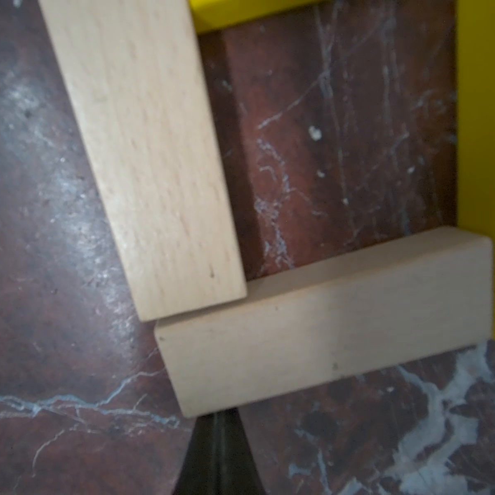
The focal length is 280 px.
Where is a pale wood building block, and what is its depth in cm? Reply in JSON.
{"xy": [394, 303], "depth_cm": 7.3}
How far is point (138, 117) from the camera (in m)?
0.06
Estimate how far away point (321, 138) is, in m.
0.08
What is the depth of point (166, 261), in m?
0.07
